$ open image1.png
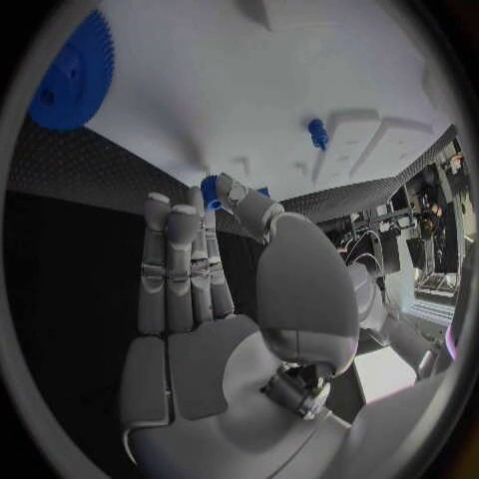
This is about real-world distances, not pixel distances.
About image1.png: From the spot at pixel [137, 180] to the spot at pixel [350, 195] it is 427mm.
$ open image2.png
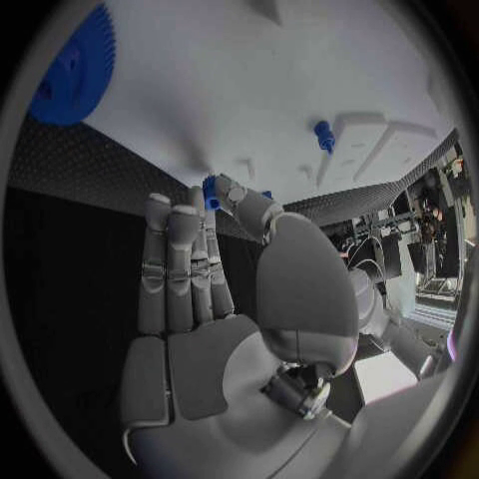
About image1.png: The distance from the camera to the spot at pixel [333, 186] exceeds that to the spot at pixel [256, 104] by 131mm.
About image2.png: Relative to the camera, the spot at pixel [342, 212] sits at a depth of 362mm.
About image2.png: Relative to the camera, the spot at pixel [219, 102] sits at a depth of 67mm.
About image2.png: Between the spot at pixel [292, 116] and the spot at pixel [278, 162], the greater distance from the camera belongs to the spot at pixel [278, 162].
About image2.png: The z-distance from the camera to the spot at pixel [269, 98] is 66mm.
